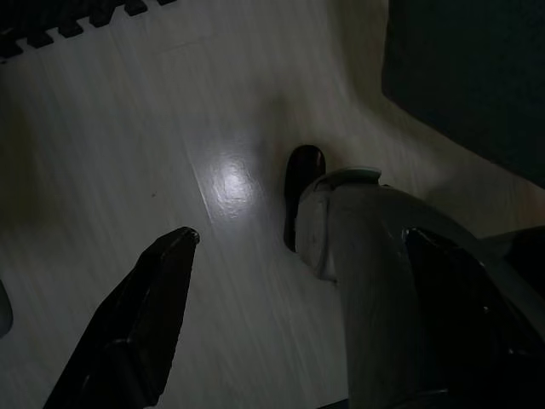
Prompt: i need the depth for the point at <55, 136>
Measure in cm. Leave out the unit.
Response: 56

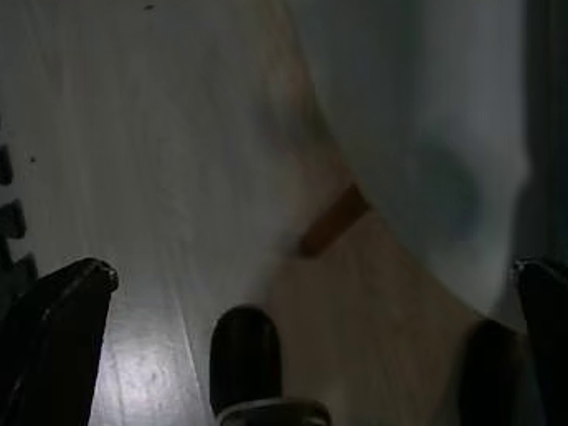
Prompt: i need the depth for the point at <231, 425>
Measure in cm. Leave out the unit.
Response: 48

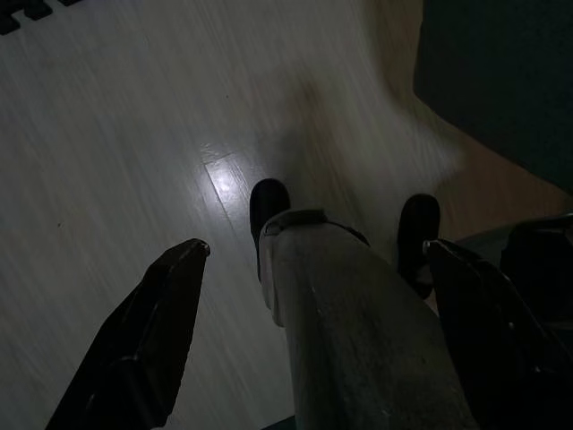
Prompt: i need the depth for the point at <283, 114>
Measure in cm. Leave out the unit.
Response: 58

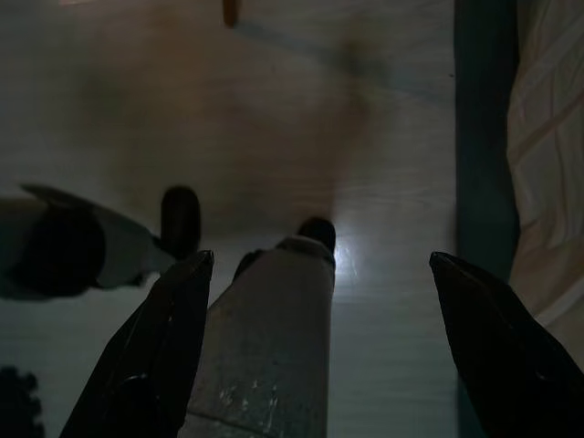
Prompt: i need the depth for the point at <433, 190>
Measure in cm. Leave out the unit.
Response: 59

